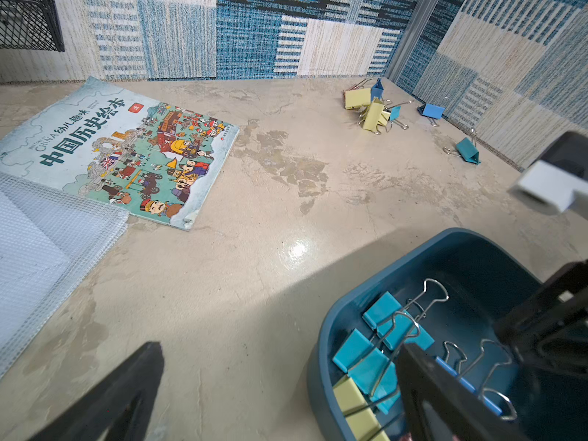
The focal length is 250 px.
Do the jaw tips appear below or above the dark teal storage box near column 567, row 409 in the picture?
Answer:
above
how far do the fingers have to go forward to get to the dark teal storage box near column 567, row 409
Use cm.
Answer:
4.9 centimetres
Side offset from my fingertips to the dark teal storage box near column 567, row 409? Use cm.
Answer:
right by 22.9 centimetres
